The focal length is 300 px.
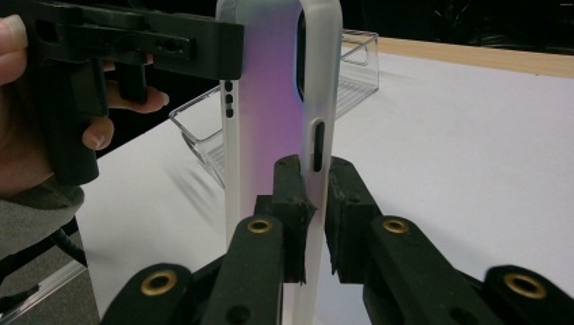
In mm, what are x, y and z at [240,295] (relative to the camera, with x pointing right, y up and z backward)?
(-8, -23, -50)

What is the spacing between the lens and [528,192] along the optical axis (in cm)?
22.9

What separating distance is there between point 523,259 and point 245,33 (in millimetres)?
224

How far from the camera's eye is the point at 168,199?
33.6cm

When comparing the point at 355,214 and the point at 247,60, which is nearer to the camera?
the point at 355,214

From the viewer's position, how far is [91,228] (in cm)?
33.4

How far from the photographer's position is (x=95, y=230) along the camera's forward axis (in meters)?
0.328

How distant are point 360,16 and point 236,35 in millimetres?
1499

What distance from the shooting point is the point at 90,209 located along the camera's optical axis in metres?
0.361

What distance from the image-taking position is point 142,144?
450 millimetres

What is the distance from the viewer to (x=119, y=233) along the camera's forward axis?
0.315m

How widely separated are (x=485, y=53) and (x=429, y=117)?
20.8 centimetres

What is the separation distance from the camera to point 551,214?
0.212 m

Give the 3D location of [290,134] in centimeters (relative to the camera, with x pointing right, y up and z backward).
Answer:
(0.2, 1.1, -11.7)

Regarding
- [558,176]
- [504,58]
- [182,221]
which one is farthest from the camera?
[504,58]

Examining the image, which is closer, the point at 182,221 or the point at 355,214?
the point at 355,214

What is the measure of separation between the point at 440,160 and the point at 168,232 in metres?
0.276

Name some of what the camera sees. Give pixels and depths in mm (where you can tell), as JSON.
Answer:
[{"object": "phone case", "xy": [267, 102], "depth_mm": 116}, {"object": "clear tray", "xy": [352, 75]}]
